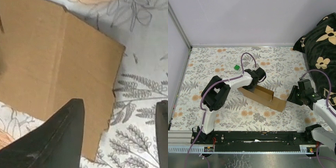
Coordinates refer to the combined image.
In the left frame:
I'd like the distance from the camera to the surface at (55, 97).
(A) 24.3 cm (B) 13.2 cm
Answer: A
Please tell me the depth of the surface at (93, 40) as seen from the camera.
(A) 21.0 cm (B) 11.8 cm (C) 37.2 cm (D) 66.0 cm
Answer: A
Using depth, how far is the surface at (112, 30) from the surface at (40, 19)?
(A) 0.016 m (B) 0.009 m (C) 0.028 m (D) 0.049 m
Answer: D
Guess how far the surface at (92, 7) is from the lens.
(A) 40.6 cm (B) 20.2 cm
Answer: B
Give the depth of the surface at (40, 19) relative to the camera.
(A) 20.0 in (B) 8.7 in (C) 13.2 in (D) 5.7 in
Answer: B
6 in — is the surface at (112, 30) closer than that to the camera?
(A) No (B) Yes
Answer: A
